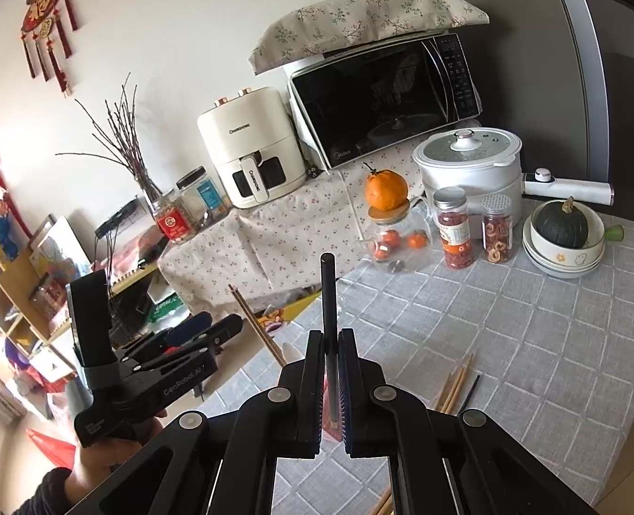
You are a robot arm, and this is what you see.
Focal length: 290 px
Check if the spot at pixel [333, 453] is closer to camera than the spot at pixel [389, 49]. yes
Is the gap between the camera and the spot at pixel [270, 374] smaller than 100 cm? yes
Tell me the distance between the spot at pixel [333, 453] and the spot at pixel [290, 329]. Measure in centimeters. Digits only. 27.1
